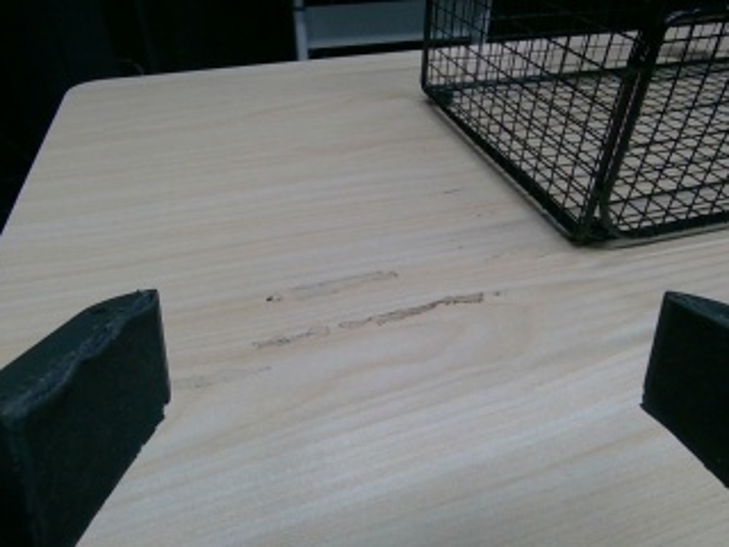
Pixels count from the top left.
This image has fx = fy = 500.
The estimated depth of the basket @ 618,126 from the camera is 7.4 inches.
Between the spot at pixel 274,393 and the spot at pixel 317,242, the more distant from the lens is the spot at pixel 317,242.
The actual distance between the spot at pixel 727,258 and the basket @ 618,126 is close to 3.6 inches.
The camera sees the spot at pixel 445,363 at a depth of 7.1 inches.
